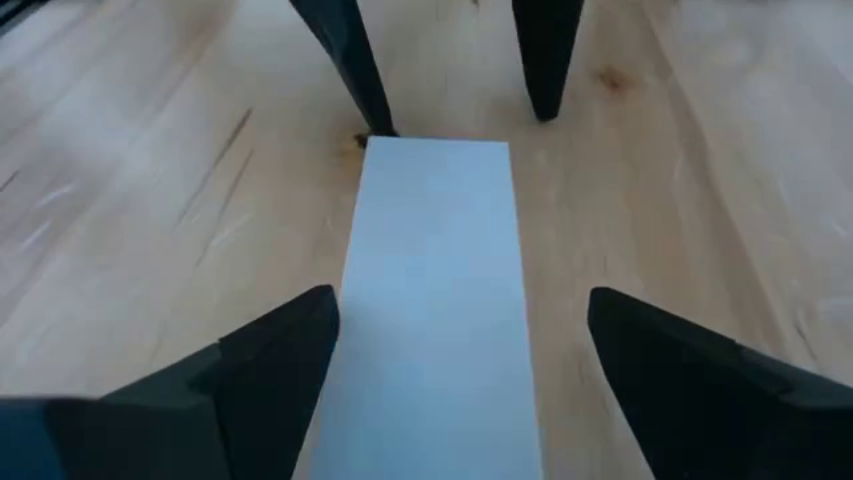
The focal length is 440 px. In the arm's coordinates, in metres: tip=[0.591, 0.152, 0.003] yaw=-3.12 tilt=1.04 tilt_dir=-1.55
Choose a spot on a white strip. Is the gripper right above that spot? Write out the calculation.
White strip: pixel (424, 418)
Spot straight below the gripper: (464, 333)
Offset right in the picture ~ -0.010 m
Offset up in the picture ~ -0.022 m
Picture right, in the arm's axes = (cos(yaw), sin(yaw)) = (cos(-3.12), sin(-3.12)) = (-1.000, -0.022)
Picture up, in the arm's axes = (-sin(yaw), cos(yaw)) = (0.022, -1.000)
Move = offset right * picture right + offset up * picture up = -0.010 * (-1.000, -0.022) + (-0.022) * (0.022, -1.000) = (0.010, 0.022) m
New position = tip + move = (0.591, 0.152) + (0.010, 0.022) = (0.601, 0.174) m
Distance to move = sqrt(0.010**2 + 0.022**2) = 0.024 m
Lined up (within 0.02 m)? 0.024 >= 0.02, so no
